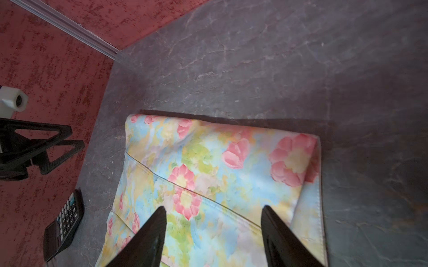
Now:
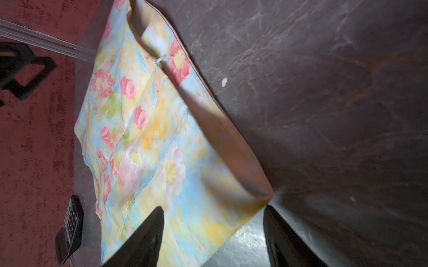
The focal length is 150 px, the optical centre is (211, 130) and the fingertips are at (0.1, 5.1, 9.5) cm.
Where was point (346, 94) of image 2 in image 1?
[394, 218]
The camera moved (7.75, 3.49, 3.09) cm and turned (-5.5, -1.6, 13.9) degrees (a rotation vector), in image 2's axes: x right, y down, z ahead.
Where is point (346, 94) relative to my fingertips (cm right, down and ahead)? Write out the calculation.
In image 1: (394, 218)
Lens distortion: small
With the camera's turn undone = (394, 218) rotated by (5.5, 1.6, -13.9) degrees = (412, 157)
Shift in x = 412 - 346 = 66 px
Pixels from centre = 412 - 211 = 201 px
Depth = (focal length × move right - pixels from centre × move ahead) / shift = (150 × 7.75 - 201 × 3.09) / 66 = (1162.5 - 621.09) / 66 = 541.41 / 66 = 8.2 cm
Right of the camera = (x - centre x) × depth / focal length = (346 - 211) × 8.2 / 150 = 7.4 cm
Down from the camera = (y - centre y) × depth / focal length = (94 - 130) × 8.2 / 150 = -2.0 cm
From the fingertips = (right, down, depth) - fingertips = (7.4, -2.0, 8.2) - (0.1, 5.1, 9.5) = (7.3, -7.1, -1.3) cm
Between the fingers? no
